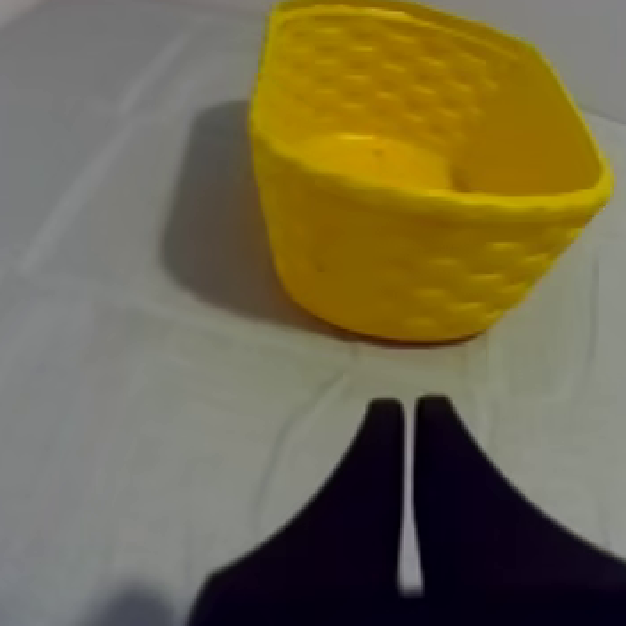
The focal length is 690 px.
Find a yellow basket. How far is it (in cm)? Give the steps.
Location: (447, 230)
Edge pixels: (253, 141), (596, 211)
Apparent size = sqrt((596 - 253)^2 + (211 - 141)^2) = 350 px
Real size ≈ 17.4 cm
Distance from the camera = focal length * real size / apparent size = 690 * 17.4 / 350 = 34.3 cm
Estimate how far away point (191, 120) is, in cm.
51.7
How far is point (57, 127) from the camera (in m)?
0.473
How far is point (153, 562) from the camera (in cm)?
26.4
